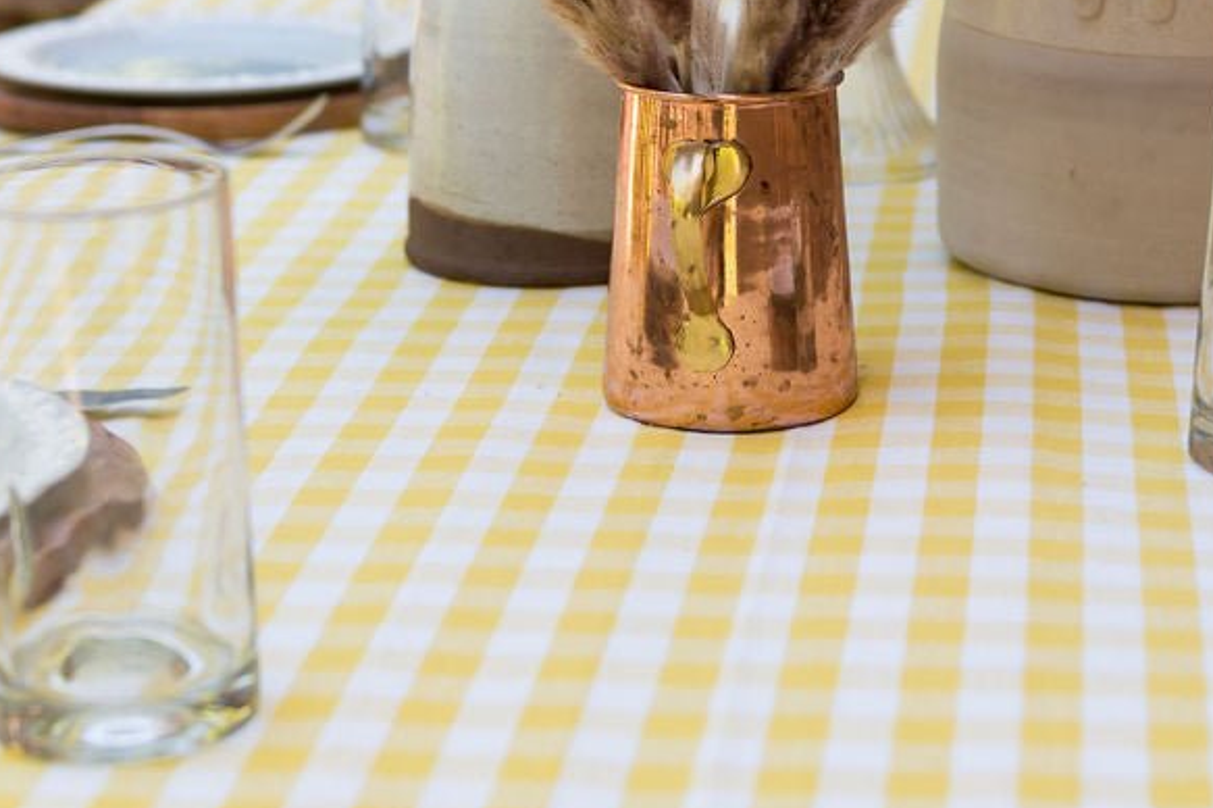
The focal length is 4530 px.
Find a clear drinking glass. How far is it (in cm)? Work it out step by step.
Location: (109, 455)
Edge pixels: (90, 155), (127, 754)
Size in pixels = √((127 − 90)² + (754 − 155)²) = 600 px
Physical size ≈ 17.0 cm
Depth = focal length × physical size ÷ size in pixels = 4530 × 17.0 ÷ 600 = 128.3 cm
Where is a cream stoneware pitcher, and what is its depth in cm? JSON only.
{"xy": [492, 23], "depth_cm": 167.0}
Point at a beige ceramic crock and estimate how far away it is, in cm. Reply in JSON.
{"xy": [1110, 46], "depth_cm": 164.1}
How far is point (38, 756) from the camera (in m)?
1.30
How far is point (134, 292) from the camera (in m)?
1.27
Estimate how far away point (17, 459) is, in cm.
126.6
